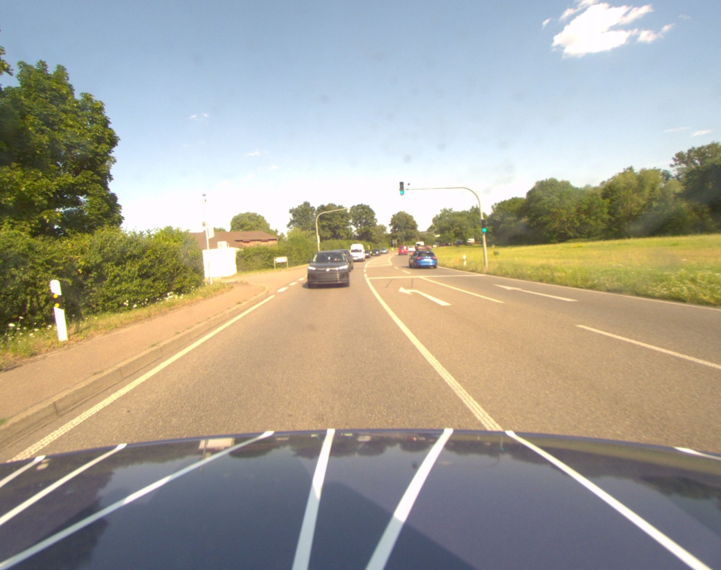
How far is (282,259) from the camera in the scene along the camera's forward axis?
34382 millimetres

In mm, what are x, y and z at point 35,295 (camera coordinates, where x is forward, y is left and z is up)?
(5912, 5985, -200)

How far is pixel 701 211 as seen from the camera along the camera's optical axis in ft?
220

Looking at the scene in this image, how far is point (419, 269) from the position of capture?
26.8m

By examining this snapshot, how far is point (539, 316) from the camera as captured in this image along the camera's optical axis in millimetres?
8505

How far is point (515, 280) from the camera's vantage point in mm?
17214

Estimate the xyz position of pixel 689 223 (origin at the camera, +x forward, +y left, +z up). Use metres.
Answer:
(55.42, -48.20, 9.43)

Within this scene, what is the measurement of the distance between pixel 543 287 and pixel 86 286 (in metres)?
14.6

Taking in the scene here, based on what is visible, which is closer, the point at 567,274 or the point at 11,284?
the point at 11,284

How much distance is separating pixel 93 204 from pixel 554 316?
611 inches

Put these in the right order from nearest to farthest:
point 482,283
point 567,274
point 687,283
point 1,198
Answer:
1. point 1,198
2. point 687,283
3. point 567,274
4. point 482,283

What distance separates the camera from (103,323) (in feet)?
25.5

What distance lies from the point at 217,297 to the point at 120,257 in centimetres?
379

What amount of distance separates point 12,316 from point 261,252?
102ft

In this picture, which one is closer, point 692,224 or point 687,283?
point 687,283

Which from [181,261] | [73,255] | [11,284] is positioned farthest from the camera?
[181,261]

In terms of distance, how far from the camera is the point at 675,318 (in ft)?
26.1

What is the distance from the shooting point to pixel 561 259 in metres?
21.8

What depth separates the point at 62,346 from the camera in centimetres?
547

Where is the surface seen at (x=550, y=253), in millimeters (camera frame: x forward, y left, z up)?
(27166, -13967, 2474)

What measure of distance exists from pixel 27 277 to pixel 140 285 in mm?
3374

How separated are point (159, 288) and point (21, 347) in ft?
17.3

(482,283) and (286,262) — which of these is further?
(286,262)
